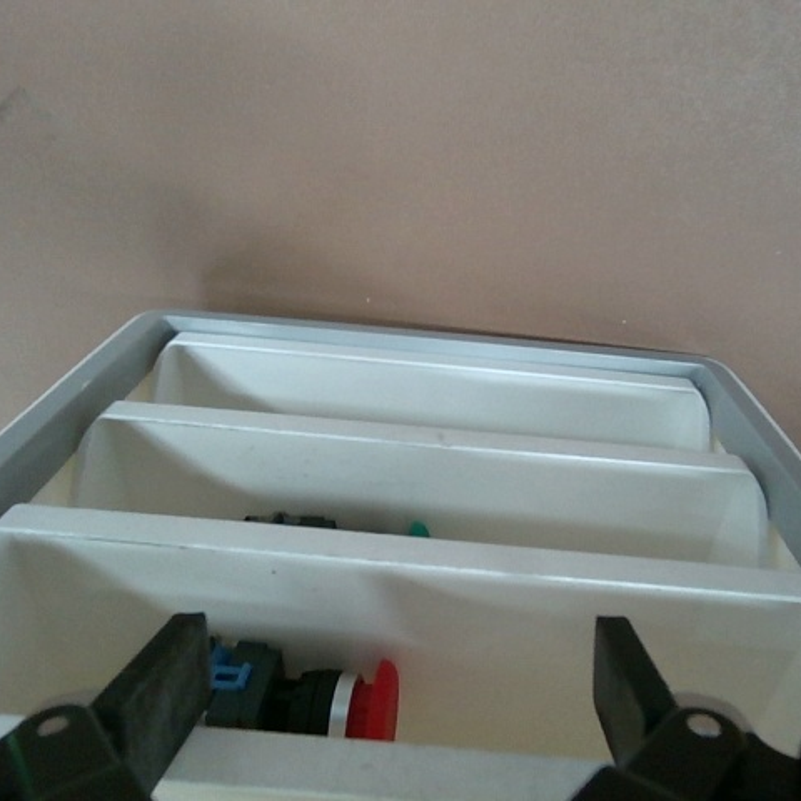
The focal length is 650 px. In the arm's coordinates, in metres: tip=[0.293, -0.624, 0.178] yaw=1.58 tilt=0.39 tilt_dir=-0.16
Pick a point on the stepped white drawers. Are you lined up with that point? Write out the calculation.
Stepped white drawers: pixel (406, 584)
Going straight down, the gripper lands at: (403, 652)
Offset right in the image ≈ -0.002 m
Offset up in the image ≈ -0.001 m
Image right, in the arm's axes = (cos(yaw), sin(yaw)) = (cos(1.58), sin(1.58)) = (-0.009, 1.000)
Image up, in the arm's axes = (-sin(yaw), cos(yaw)) = (-1.000, -0.009)
Move = offset right × image right + offset up × image up = -0.002 × (-0.009, 1.000) + (-0.001) × (-1.000, -0.009) = (0.001, -0.002) m
Target = tip + move = (0.293, -0.624) + (0.001, -0.002) = (0.294, -0.626) m
Length of the move = √(0.001² + (-0.002)²) = 0.002 m
Lined up (within 0.02 m)? 0.002 < 0.02, so yes
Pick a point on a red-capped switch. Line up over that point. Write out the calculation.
Red-capped switch: pixel (322, 698)
Going straight down, the gripper lands at: (403, 652)
Offset right in the image ≈ -0.028 m
Offset up in the image ≈ -0.038 m
Image right, in the arm's axes = (cos(yaw), sin(yaw)) = (cos(1.58), sin(1.58)) = (-0.009, 1.000)
Image up, in the arm's axes = (-sin(yaw), cos(yaw)) = (-1.000, -0.009)
Move = offset right × image right + offset up × image up = -0.028 × (-0.009, 1.000) + (-0.038) × (-1.000, -0.009) = (0.038, -0.028) m
Target = tip + move = (0.293, -0.624) + (0.038, -0.028) = (0.331, -0.652) m
Length of the move = √(0.038² + (-0.028)²) = 0.047 m
Already lined up (within 0.02 m)? 0.047 ≥ 0.02, so no
